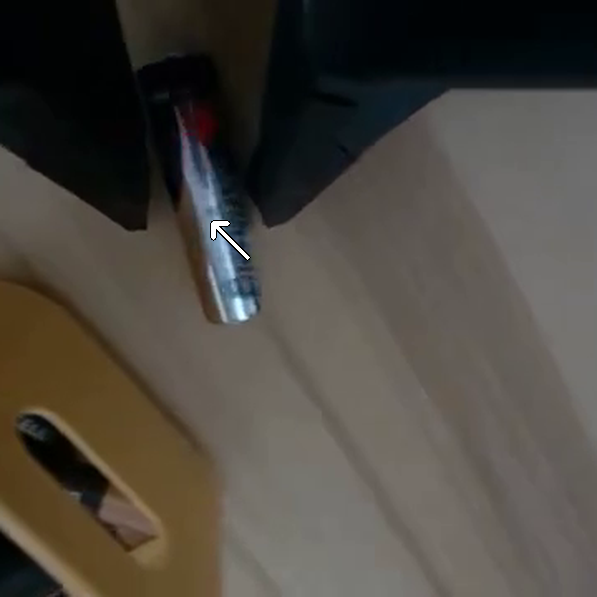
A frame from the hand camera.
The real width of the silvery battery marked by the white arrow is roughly 13 mm.
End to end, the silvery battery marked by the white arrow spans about 49 mm.
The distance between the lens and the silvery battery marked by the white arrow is 95 mm.
